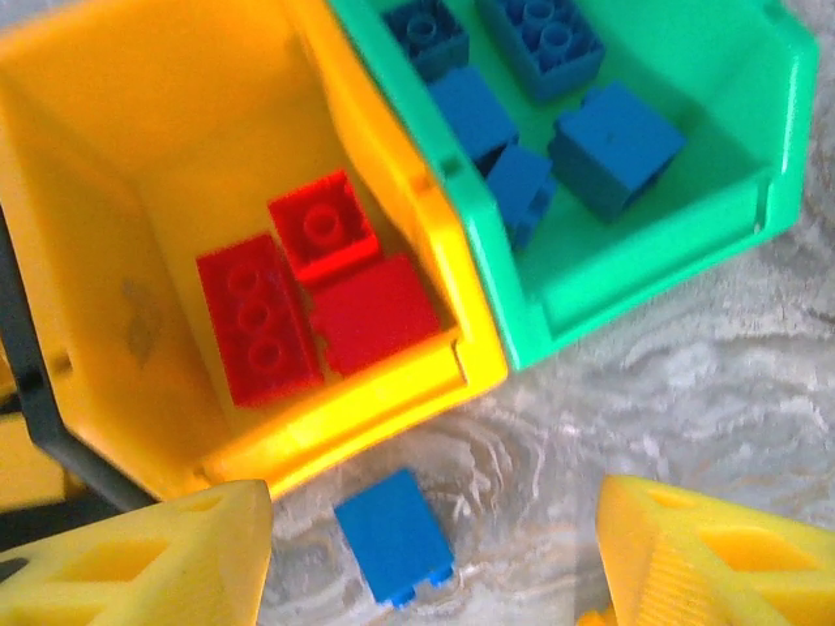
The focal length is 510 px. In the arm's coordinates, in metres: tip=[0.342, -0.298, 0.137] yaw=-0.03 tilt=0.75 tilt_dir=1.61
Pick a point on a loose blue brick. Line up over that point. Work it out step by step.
Loose blue brick: pixel (394, 535)
Spot straight below the gripper: (447, 487)
Offset right in the image: about -0.019 m
Offset up in the image: about -0.016 m
Image right, in the arm's axes = (cos(yaw), sin(yaw)) = (cos(-0.03), sin(-0.03)) = (1.000, -0.030)
Image up, in the arm's axes = (-sin(yaw), cos(yaw)) = (0.030, 1.000)
Move = offset right * image right + offset up * image up = -0.019 * (1.000, -0.030) + (-0.016) * (0.030, 1.000) = (-0.019, -0.015) m
Goal = tip + move = (0.342, -0.298) + (-0.019, -0.015) = (0.323, -0.313) m
Distance to move = sqrt((-0.019)^2 + (-0.015)^2) = 0.024 m
Lined up to begin with (within 0.02 m)? 0.024 >= 0.02, so no
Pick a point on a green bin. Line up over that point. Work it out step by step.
Green bin: pixel (731, 91)
Spot straight below the gripper: (447, 487)
Offset right in the image: about 0.102 m
Offset up in the image: about 0.133 m
Image right, in the arm's axes = (cos(yaw), sin(yaw)) = (cos(-0.03), sin(-0.03)) = (1.000, -0.030)
Image up, in the arm's axes = (-sin(yaw), cos(yaw)) = (0.030, 1.000)
Move = offset right * image right + offset up * image up = 0.102 * (1.000, -0.030) + 0.133 * (0.030, 1.000) = (0.106, 0.130) m
Goal = tip + move = (0.342, -0.298) + (0.106, 0.130) = (0.448, -0.168) m
Distance to move = sqrt(0.106^2 + 0.130^2) = 0.168 m
Lined up to begin with (within 0.02 m)? 0.168 >= 0.02, so no
